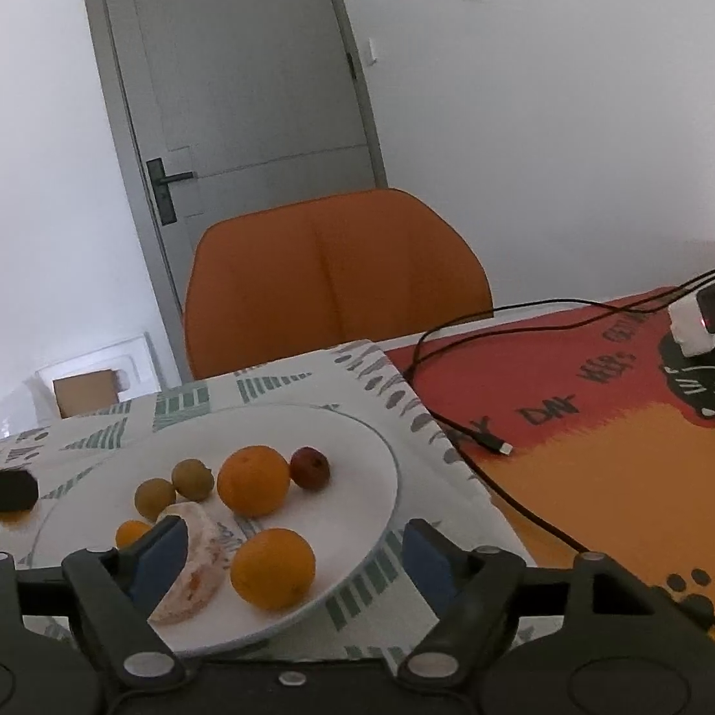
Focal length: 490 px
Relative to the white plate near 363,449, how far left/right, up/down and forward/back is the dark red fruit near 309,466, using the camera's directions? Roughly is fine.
0.03 m left, 0.01 m down, 0.01 m forward
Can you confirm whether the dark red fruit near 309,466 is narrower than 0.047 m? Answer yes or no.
yes
